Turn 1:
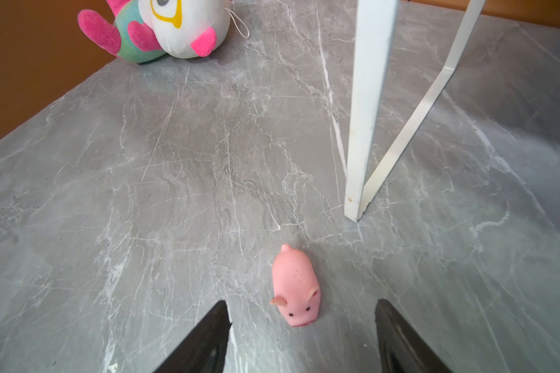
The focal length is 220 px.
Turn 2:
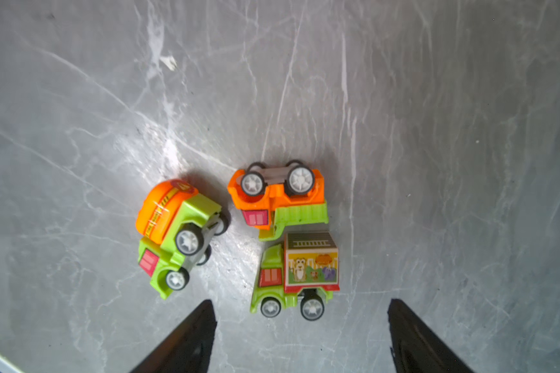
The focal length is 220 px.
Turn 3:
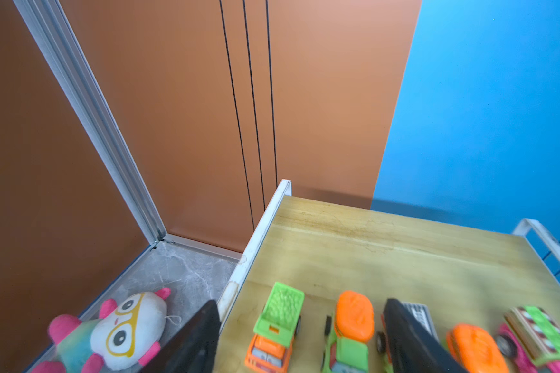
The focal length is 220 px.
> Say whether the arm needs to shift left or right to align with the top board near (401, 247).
right
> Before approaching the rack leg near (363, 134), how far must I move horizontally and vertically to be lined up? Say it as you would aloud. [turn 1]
right three centimetres; up six centimetres
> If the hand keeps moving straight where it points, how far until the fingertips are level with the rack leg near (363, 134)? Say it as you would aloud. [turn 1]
four centimetres
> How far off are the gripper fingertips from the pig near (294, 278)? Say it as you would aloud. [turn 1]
five centimetres
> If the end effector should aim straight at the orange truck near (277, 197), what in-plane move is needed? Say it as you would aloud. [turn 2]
left one centimetre; up four centimetres
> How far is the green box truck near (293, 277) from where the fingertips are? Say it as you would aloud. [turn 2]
two centimetres
